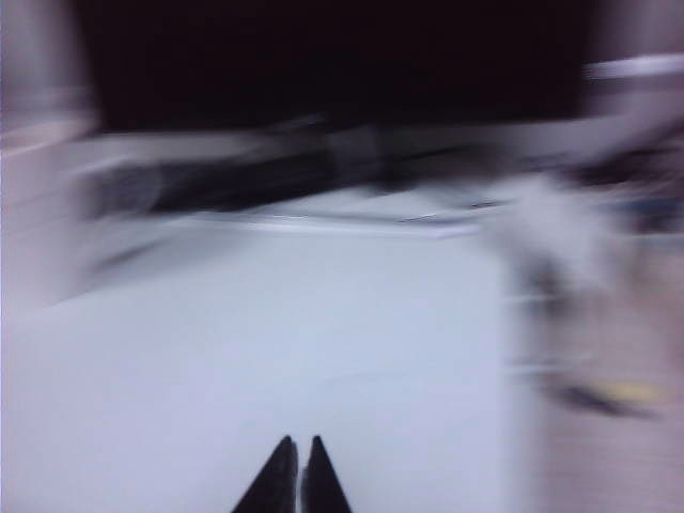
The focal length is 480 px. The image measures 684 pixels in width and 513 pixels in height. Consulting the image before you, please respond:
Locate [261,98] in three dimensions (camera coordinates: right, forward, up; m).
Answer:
(-0.086, 0.484, 0.155)

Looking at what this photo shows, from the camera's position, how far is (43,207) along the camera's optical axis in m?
0.366

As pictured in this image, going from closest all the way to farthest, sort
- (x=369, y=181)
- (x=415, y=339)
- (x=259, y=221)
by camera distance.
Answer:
(x=415, y=339)
(x=259, y=221)
(x=369, y=181)

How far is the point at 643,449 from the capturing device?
293 mm

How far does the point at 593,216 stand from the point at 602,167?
133mm

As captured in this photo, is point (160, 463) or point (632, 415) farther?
point (632, 415)

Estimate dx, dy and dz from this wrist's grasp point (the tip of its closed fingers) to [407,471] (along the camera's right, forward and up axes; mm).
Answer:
(36, 128, -62)

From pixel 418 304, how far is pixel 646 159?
1.184 feet

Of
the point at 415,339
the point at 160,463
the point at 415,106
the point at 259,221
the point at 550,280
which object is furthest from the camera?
the point at 259,221

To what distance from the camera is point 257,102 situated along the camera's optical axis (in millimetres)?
487

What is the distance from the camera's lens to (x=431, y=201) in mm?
509

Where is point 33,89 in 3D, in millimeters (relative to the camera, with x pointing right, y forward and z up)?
(-503, 779, 265)

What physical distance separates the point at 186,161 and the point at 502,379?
20.24 inches

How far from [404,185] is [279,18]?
0.702ft

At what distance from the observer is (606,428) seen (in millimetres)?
309

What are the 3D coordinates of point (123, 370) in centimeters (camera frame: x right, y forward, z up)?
(-14.4, 31.2, -7.4)

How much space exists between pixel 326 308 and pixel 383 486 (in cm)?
15.1

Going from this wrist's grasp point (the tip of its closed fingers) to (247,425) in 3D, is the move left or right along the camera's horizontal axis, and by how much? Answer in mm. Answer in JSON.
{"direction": "left", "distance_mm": 45}

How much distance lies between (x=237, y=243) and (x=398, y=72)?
0.711 ft

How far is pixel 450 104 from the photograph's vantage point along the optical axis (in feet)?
1.423

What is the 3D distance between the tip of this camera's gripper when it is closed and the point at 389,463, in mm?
149

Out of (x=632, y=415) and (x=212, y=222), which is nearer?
(x=632, y=415)

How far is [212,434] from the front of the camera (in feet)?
0.840

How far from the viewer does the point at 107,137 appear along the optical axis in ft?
1.861

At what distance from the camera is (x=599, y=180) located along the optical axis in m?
0.542

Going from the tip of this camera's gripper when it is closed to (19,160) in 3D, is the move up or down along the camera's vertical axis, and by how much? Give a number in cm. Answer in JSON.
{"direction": "up", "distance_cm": 10.3}
